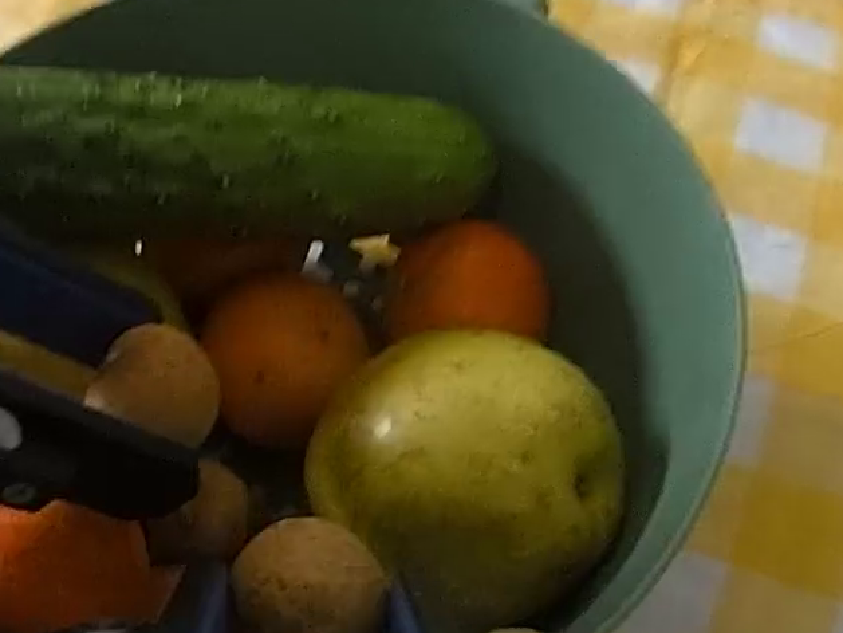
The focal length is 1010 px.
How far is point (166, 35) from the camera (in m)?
0.254
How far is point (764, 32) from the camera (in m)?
0.338
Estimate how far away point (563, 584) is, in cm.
19.1
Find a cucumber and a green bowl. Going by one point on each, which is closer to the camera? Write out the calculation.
Cucumber: at (85, 153), depth ≈ 20.5 cm
Green bowl: at (598, 184), depth ≈ 23.0 cm
Depths: 20.5 < 23.0
Answer: cucumber
